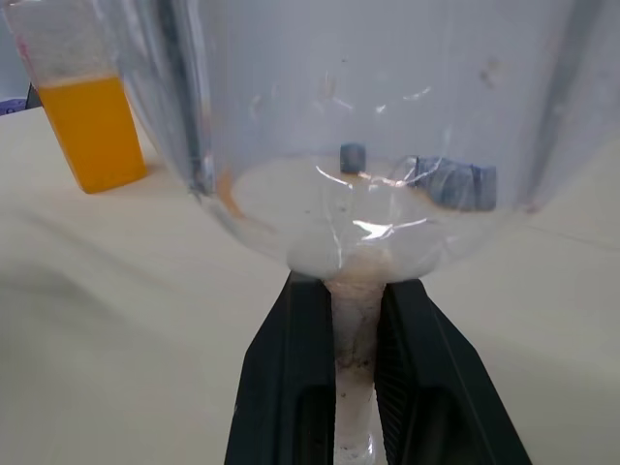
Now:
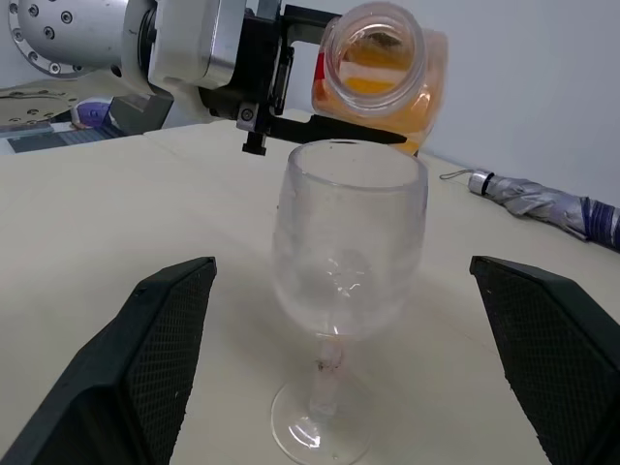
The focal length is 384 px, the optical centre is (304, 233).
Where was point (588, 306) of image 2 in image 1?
on the gripper
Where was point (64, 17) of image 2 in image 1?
out of view
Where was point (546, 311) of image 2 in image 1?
on the gripper
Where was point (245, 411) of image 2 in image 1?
[191, 348]
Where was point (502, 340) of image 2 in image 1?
on the gripper
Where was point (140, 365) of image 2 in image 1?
on the gripper
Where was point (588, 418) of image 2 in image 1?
on the gripper
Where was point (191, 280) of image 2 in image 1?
on the gripper
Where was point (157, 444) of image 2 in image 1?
on the gripper
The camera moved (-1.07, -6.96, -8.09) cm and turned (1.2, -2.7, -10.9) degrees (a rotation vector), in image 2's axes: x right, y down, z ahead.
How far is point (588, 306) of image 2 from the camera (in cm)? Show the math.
Match in image 1: it moves with the camera, so can't triangulate
Depth by eye ≈ 7.0 cm
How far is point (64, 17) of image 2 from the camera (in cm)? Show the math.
Match in image 1: out of view, so can't triangulate
Depth by eye ≈ 17.6 cm
